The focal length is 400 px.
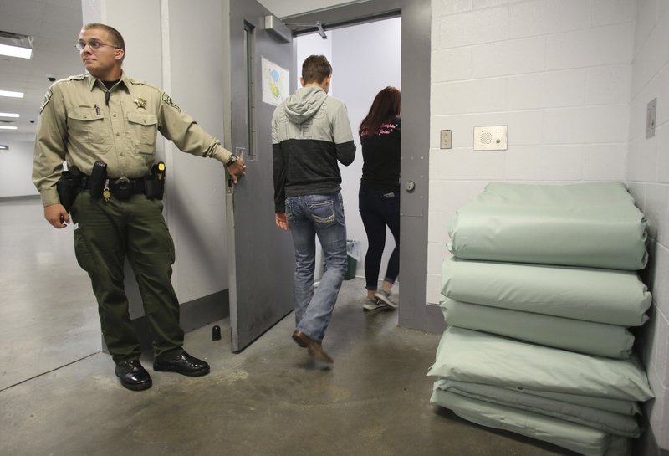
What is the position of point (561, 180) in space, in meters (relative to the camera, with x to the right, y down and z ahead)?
(1.17, -0.24, 2.05)

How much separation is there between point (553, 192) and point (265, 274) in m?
1.62

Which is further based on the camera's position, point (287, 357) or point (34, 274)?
point (34, 274)

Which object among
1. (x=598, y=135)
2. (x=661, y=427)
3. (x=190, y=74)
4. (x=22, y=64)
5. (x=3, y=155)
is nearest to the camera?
(x=661, y=427)

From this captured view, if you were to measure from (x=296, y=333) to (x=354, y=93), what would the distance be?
251 centimetres

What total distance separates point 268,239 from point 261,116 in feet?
2.48

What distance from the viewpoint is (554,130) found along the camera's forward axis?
2.04 meters

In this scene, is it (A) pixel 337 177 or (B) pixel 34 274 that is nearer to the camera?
(A) pixel 337 177

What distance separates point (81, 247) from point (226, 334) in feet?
3.25

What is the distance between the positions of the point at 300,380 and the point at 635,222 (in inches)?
59.1

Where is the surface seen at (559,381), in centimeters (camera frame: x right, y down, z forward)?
(75, 51, 134)

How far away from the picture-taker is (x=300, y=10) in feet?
8.75

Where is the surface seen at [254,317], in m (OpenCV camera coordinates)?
(-0.47, 0.53, 2.36)

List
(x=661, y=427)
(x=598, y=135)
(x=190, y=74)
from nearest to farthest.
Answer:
(x=661, y=427)
(x=598, y=135)
(x=190, y=74)

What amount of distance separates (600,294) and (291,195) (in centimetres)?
139

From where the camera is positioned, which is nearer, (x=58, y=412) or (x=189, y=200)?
(x=58, y=412)

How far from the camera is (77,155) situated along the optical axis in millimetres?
1819

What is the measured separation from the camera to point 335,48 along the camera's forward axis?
376cm

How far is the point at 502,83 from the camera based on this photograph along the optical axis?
2143 mm

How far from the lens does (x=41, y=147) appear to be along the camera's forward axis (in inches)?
69.2

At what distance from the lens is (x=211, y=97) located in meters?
2.64

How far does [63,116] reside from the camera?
178 centimetres

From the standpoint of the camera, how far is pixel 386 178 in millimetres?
2857
